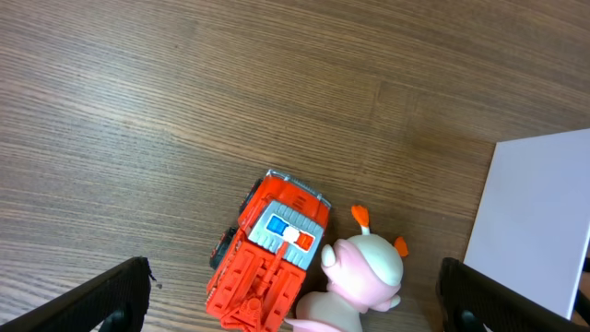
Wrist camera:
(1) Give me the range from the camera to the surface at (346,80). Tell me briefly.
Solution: The surface at (346,80) sits about 10.3 in away.
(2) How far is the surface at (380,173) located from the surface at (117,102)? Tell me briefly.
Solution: About 8.7 in.
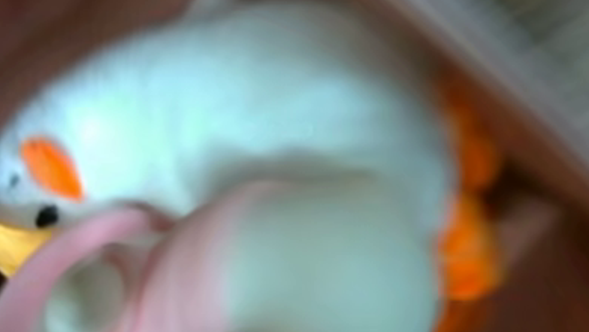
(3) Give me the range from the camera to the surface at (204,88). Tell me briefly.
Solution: The surface at (204,88) sits about 5.6 in away.
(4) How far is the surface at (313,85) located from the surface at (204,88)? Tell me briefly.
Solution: About 1.2 in.
